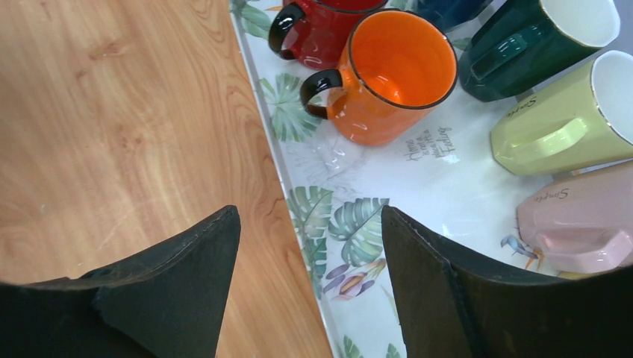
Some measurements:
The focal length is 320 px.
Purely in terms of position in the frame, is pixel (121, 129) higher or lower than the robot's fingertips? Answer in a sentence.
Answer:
Pixel (121, 129) is higher in the frame.
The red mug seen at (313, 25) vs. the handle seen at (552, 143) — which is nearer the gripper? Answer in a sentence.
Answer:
Of the handle seen at (552, 143) and the red mug seen at (313, 25), the fingertips are closer to the red mug.
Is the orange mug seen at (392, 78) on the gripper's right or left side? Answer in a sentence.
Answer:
The lateral correction needed for the orange mug seen at (392, 78) is to the right.
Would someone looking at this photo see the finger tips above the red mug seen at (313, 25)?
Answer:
No.
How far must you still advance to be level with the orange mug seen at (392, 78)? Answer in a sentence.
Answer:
Measured along the approach axis, the fingertips are short of the orange mug seen at (392, 78) by 18.5 centimetres.
